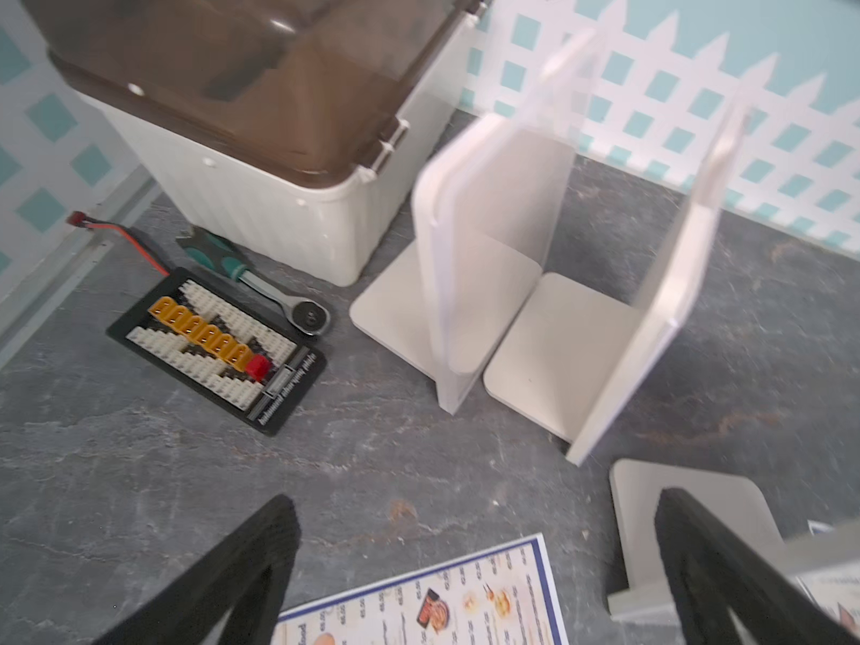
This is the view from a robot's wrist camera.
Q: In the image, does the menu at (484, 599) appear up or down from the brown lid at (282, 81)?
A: down
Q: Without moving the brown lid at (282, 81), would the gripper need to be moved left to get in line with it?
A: yes
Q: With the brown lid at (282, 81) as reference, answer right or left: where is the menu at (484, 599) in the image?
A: right
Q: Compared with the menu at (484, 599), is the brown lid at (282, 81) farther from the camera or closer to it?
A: closer
